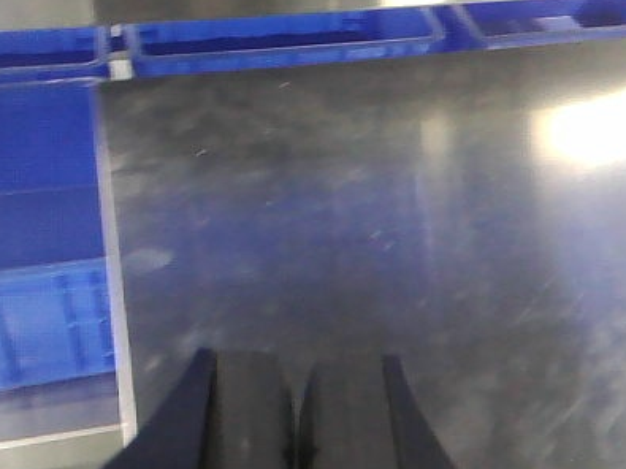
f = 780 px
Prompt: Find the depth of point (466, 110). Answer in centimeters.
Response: 52.7 centimeters.

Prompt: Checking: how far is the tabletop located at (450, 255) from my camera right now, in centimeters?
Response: 42.5 centimeters.

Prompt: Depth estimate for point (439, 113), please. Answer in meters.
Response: 0.523 meters.

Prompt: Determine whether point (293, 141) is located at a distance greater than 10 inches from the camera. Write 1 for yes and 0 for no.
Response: 1

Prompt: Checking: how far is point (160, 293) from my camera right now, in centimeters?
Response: 38.4 centimeters.

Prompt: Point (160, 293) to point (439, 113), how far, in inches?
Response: 9.4 inches.

